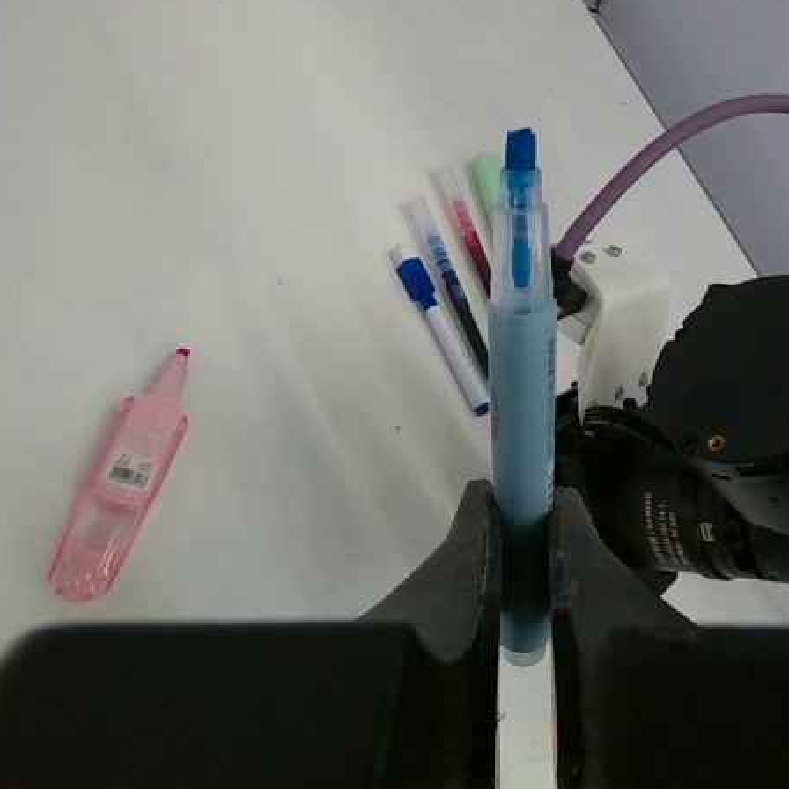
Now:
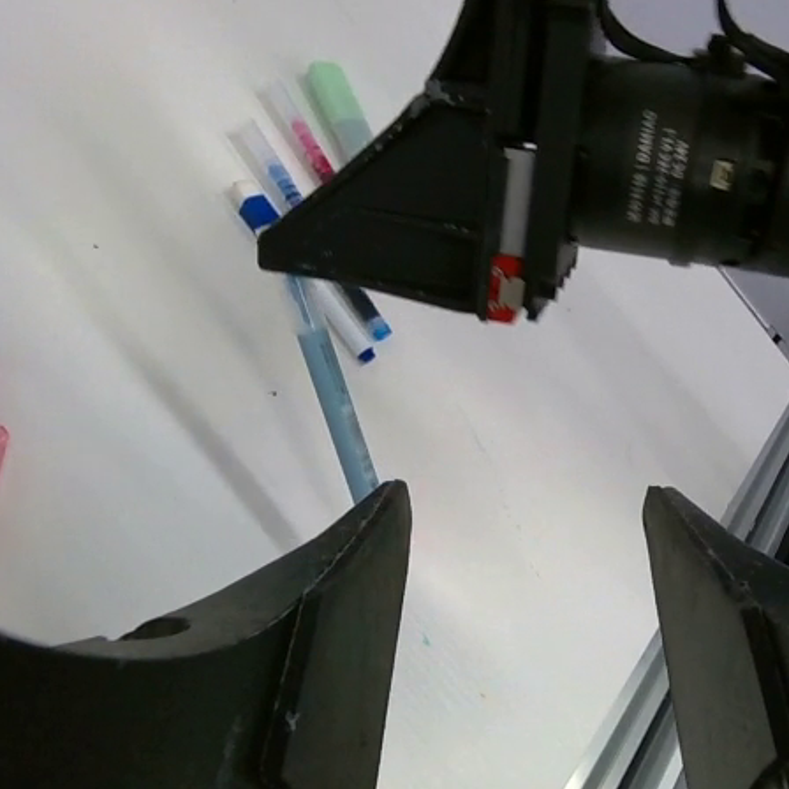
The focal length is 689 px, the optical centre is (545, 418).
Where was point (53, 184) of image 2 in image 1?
[259, 229]
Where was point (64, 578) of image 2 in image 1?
[205, 549]
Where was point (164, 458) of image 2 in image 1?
[300, 465]
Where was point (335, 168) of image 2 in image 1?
[482, 243]
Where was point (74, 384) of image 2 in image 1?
[243, 391]
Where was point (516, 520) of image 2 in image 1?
hidden
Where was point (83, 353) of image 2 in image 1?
[255, 367]
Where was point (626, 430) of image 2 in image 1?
hidden
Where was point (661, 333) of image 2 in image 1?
hidden
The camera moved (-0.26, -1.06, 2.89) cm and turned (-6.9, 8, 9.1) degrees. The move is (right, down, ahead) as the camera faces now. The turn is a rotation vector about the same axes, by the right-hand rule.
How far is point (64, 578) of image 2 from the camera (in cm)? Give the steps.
Match in image 1: (205, 549)
Lens distortion: small
Without the rotation = (205, 549) rotated by (6.9, -8, -9.1) degrees = (106, 535)
Disparity in y = 535 - 578 = -43 px
Pixels from centre = 535 - 418 = 117 px
Depth = (focal length * move down - pixels from centre * move ahead) / disparity = (689 * (-1.06) - 117 * 2.89) / (-43) = (-730.34 - 338.13) / (-43) = -1068.47 / (-43) = 24.8 cm
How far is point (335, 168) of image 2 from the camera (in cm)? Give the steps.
Match in image 1: (482, 243)
Lens distortion: small
Without the rotation = (482, 243) rotated by (6.9, -8, -9.1) degrees = (343, 167)
Disparity in x = 343 - 335 = 8 px, too small to triangulate
Estimated depth: about 41.4 cm
